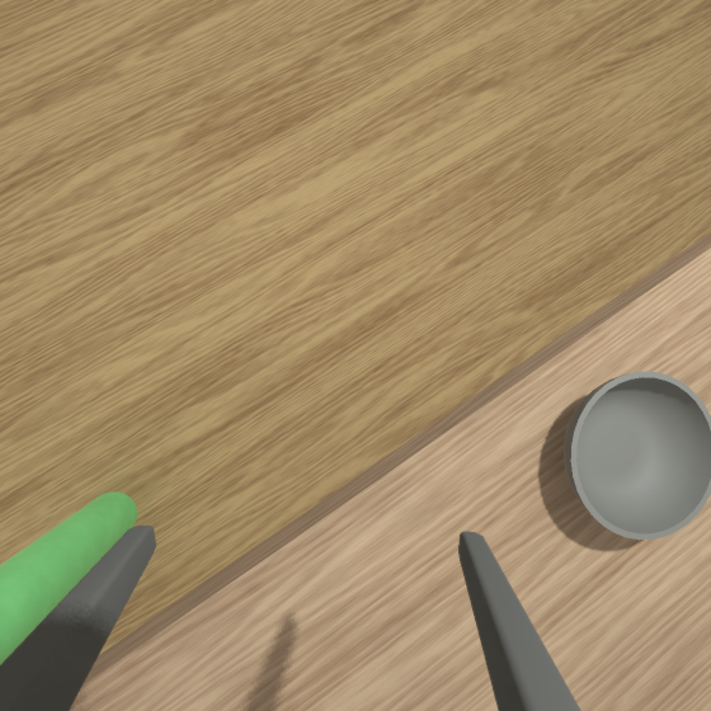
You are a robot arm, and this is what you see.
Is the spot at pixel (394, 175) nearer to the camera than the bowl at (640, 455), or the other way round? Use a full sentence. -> Between the bowl at (640, 455) and the spot at pixel (394, 175), the lens is nearest to the bowl at (640, 455).
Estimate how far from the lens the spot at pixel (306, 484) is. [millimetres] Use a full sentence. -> Measured from the camera, the spot at pixel (306, 484) is 919 millimetres away.
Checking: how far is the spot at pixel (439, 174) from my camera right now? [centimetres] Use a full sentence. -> From the viewpoint of this photo, the spot at pixel (439, 174) is 98.3 centimetres away.
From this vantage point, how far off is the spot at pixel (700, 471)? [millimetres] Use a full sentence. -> From the lens, the spot at pixel (700, 471) is about 227 millimetres away.
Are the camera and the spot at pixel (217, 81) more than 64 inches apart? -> no
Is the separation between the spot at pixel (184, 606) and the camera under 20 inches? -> yes
